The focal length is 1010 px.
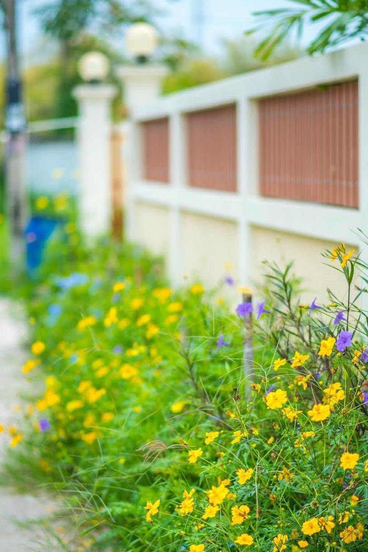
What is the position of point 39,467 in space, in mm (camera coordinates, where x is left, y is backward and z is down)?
(702, -4856, 932)

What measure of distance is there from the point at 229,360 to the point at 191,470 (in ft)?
2.73

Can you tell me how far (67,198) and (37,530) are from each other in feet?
26.6

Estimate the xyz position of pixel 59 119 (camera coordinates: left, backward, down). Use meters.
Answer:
(2.81, -22.75, -3.52)

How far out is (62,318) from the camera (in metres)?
7.17

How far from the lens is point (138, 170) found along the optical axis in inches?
386

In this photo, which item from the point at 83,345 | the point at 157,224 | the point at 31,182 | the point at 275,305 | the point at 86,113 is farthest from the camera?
the point at 31,182

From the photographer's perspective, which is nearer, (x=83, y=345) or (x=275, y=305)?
(x=275, y=305)

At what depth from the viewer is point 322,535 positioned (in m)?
2.62

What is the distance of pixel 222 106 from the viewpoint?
6687 mm

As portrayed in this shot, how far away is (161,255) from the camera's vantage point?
27.7ft

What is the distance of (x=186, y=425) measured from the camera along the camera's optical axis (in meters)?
3.75

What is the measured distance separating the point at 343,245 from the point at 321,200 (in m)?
2.03

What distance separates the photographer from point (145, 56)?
10.5 metres

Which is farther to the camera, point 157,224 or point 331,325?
point 157,224

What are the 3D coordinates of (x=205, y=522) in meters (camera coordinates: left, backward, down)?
(-0.06, -2.76, 0.68)

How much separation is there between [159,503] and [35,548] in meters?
1.47

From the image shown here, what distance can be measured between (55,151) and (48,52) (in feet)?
84.2

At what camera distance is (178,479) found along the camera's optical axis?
365cm

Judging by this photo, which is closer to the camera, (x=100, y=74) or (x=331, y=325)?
(x=331, y=325)

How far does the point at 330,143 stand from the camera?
4.78 m

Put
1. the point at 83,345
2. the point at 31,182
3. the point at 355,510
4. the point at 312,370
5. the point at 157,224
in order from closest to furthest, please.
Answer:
the point at 355,510, the point at 312,370, the point at 83,345, the point at 157,224, the point at 31,182

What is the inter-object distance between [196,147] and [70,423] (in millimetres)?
3036
